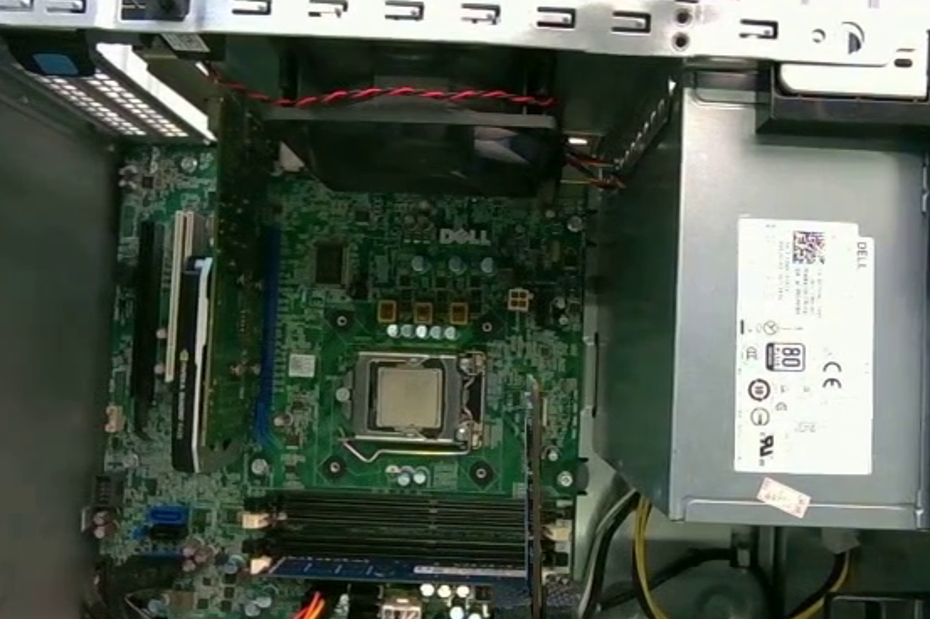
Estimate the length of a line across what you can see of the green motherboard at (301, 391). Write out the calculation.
Physical span ≈ 24.2 cm
Opposite edges: (111, 373), (578, 418)
Span in the image = √((578 - 111)² + (418 - 373)²) = 469 px
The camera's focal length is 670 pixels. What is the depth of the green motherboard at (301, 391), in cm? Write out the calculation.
Depth = focal length · physical span / span in the image = 670 · 24.2 / 469 = 34.6 cm
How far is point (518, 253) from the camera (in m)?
0.347
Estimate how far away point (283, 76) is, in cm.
20.8
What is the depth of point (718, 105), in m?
0.208
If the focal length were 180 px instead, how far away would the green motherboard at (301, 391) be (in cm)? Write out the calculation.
Depth = focal length · physical span / span in the image = 180 · 24.2 / 469 = 9.3 cm
